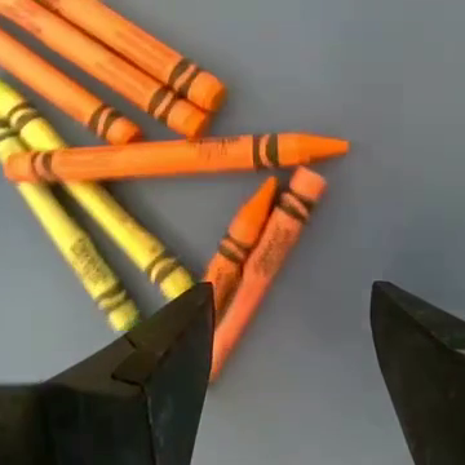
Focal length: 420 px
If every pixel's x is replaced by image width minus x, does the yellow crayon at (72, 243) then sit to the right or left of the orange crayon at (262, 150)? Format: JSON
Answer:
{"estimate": "right"}
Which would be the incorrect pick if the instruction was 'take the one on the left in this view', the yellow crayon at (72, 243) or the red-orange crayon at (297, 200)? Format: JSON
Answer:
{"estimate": "the red-orange crayon"}
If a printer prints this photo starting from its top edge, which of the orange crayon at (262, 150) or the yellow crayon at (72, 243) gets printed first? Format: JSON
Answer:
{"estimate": "the orange crayon"}
